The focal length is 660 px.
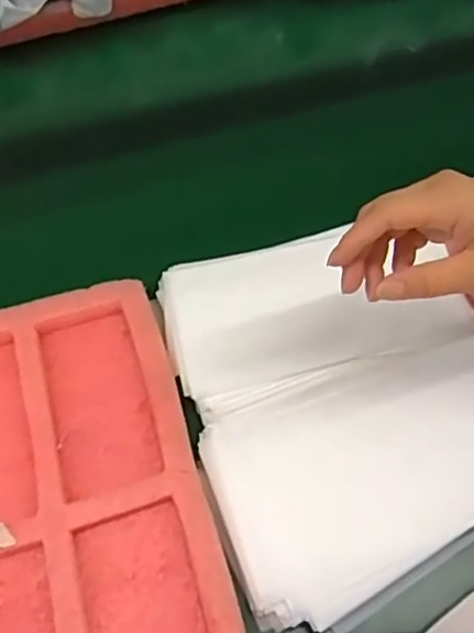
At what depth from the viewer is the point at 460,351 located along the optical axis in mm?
486

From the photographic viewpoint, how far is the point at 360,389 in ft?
1.599

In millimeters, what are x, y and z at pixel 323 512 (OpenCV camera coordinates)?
(59, 131, 449)

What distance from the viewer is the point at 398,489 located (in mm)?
452

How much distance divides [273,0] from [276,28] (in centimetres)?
3.3

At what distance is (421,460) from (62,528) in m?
0.242

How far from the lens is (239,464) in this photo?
46.2cm

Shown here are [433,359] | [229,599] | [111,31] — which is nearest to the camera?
[229,599]

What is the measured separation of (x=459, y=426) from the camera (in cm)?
46.8

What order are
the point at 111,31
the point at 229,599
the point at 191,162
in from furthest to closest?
1. the point at 111,31
2. the point at 191,162
3. the point at 229,599

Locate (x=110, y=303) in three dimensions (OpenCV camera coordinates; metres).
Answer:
(-0.098, -0.011, 0.523)

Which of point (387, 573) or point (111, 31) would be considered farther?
point (111, 31)

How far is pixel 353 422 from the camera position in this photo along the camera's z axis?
47.7 centimetres

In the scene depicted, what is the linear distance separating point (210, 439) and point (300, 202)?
0.334 meters

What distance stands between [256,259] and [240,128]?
0.201 m

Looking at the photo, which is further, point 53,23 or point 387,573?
point 53,23

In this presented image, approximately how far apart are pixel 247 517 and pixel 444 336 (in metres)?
0.201

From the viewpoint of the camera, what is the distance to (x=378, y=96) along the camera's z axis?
69.1cm

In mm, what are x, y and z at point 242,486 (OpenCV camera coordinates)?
(4, 114, 456)

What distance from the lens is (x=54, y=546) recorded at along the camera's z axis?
43.3 cm

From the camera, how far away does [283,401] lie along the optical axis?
48.4 centimetres

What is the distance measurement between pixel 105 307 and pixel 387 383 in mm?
226

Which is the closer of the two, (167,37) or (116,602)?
(116,602)
